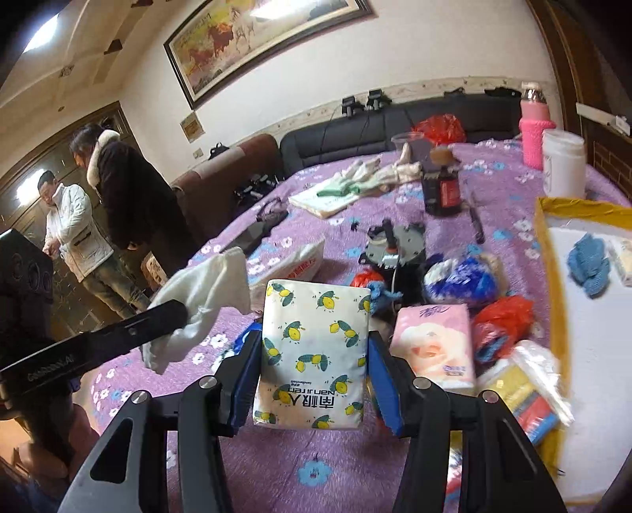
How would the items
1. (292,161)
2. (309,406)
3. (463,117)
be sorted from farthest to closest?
(292,161), (463,117), (309,406)

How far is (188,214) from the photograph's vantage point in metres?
1.277

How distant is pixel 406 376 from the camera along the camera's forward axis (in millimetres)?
81

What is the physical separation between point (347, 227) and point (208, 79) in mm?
2338

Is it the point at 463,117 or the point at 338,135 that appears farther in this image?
the point at 338,135

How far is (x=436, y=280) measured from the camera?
17.7cm

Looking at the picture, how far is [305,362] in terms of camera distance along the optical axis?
0.343ft

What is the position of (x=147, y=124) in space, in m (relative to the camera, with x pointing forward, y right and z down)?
(2.160, -2.144, -1.935)

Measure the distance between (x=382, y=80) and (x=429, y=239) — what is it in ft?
5.201

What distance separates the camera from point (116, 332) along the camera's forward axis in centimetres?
9.9

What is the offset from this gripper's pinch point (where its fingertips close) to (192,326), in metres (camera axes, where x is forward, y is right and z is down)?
(0.006, -0.075, -0.003)

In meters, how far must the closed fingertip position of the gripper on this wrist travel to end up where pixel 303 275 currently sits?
0.162

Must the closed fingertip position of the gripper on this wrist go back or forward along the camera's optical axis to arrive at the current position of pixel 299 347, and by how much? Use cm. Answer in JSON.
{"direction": "back", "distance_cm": 2.3}

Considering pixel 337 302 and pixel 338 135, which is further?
pixel 338 135

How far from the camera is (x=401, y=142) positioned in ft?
1.409

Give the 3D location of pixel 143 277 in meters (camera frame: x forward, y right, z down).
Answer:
(2.307, -1.936, 0.051)

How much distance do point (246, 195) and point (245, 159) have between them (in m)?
0.312

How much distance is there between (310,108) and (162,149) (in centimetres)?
210.8

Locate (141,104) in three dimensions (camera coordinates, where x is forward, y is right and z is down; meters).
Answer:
(1.959, -2.201, -2.168)

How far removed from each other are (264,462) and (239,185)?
5.419 ft

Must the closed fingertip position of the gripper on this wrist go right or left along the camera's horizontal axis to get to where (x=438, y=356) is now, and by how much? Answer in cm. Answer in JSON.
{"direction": "right", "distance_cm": 7.4}

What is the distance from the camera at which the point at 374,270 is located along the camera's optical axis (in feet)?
0.674

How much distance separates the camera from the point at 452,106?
990 millimetres

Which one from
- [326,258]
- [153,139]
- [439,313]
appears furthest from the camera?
[153,139]

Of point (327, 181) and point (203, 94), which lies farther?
point (203, 94)

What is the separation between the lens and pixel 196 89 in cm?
167.0

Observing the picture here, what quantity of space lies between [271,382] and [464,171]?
50.5 centimetres
